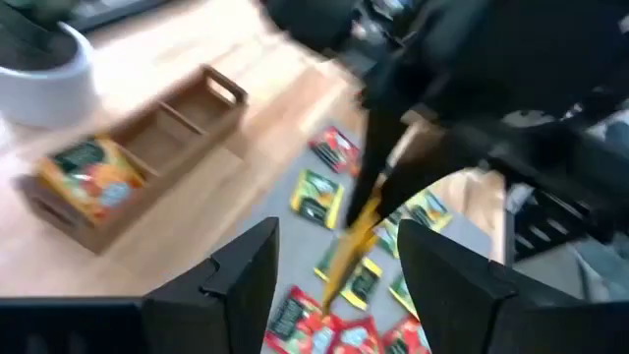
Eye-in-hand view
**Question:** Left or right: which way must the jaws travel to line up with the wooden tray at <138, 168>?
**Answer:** Confirmed: left.

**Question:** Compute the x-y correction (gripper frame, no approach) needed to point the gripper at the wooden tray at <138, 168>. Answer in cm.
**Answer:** Aligning the claw with the wooden tray at <138, 168> in the gripper's frame takes 19.4 centimeters to the left and 4.4 centimeters down.

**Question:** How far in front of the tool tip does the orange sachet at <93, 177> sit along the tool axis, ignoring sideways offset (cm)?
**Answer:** About 17.6 centimeters.

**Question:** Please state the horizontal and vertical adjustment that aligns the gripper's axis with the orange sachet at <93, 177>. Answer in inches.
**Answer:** You'd move 8.5 inches to the left and 1.6 inches down.

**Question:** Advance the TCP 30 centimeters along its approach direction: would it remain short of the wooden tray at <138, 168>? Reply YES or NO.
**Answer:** NO.

